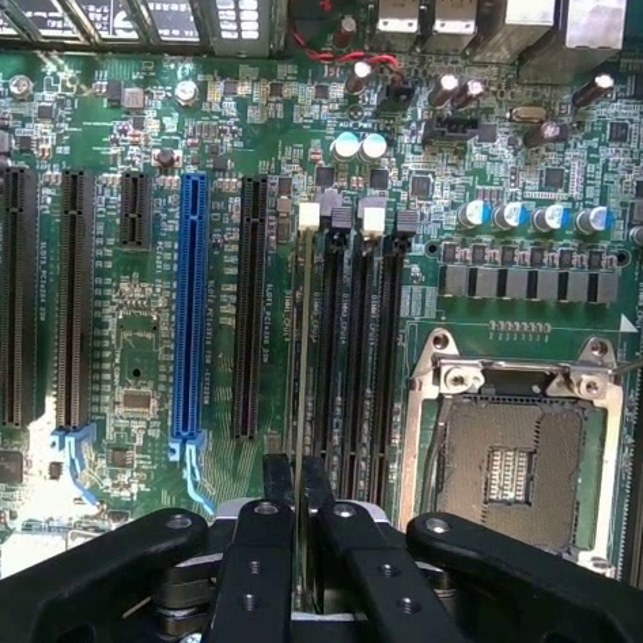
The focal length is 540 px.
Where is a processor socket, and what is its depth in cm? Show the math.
Pixel: (507, 466)
Endpoints: (403, 442), (617, 456)
Apparent size = sqrt((617 - 403)**2 + (456 - 442)**2) = 214 px
Real size ~ 7.7 cm
Distance from the camera = focal length * real size / apparent size = 540 * 7.7 / 214 = 19.4 cm
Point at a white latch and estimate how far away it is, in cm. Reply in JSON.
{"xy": [306, 216], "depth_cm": 16.9}
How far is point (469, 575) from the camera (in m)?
0.097
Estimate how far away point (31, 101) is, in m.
0.185
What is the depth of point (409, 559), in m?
0.090
